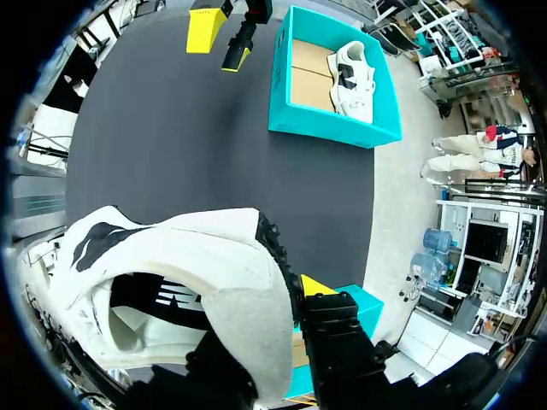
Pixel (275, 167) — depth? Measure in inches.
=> around 15.9 in
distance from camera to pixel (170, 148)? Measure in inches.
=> around 12.8 in
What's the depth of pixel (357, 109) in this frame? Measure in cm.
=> around 38.7 cm
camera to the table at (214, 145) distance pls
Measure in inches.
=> around 14.1 in
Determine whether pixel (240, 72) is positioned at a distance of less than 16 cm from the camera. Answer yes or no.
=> no
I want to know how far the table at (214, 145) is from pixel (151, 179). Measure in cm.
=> around 16.9 cm
